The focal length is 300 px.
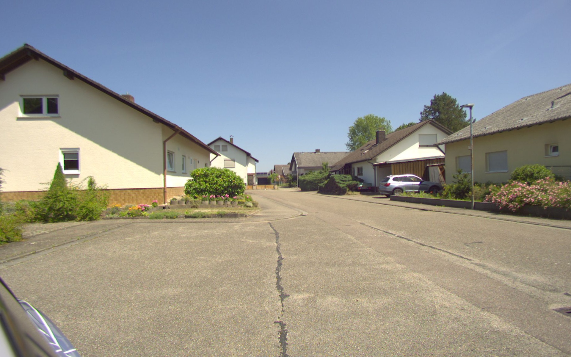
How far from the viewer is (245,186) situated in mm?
17173

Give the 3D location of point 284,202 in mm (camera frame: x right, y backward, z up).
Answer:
(269, -22589, -1836)

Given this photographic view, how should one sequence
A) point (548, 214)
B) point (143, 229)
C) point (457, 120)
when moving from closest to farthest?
point (143, 229) < point (548, 214) < point (457, 120)

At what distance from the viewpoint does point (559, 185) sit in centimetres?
1112

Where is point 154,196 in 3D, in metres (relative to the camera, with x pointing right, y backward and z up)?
(-6.51, -15.25, -0.96)

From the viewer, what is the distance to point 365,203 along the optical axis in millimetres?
19060

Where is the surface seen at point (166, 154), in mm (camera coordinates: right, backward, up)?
(-6192, -16067, 1205)

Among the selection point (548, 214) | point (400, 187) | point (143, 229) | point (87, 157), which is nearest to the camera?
point (143, 229)

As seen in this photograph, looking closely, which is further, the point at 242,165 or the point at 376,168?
the point at 242,165

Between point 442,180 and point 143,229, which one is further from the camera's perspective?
point 442,180

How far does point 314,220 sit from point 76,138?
1275 centimetres

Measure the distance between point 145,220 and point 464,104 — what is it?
14901 millimetres

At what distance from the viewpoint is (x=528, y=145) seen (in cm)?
1569

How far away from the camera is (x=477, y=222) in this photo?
32.0 ft

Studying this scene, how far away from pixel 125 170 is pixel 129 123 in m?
2.35

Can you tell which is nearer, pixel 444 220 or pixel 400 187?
pixel 444 220

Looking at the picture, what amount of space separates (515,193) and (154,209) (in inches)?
610

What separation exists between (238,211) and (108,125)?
798 centimetres

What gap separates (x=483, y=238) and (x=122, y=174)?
603 inches

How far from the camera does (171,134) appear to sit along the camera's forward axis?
16947mm

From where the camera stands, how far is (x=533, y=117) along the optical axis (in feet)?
50.1

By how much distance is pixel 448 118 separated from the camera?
54.2 m

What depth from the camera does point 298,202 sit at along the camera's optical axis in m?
21.9
